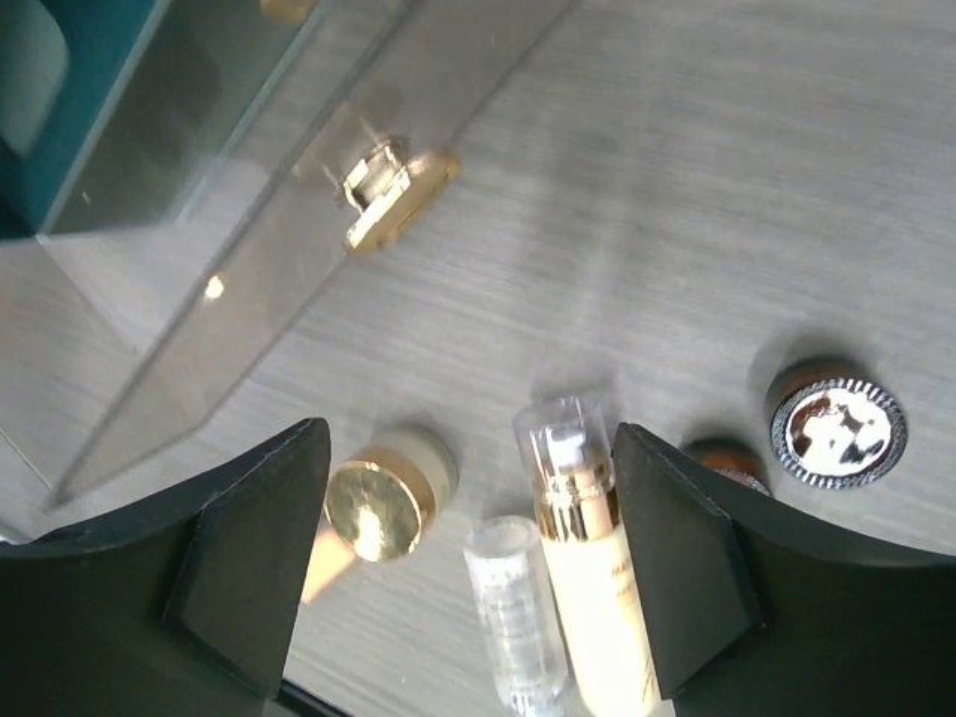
If the gold-rimmed round jar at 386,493 drifted to the right in the image and the cream bottle at 562,436 didn't move, would the two get closer horizontally?
yes
If I'm facing the camera, should I look to my right or left of the cream bottle at 562,436 to find the gold-rimmed round jar?
right
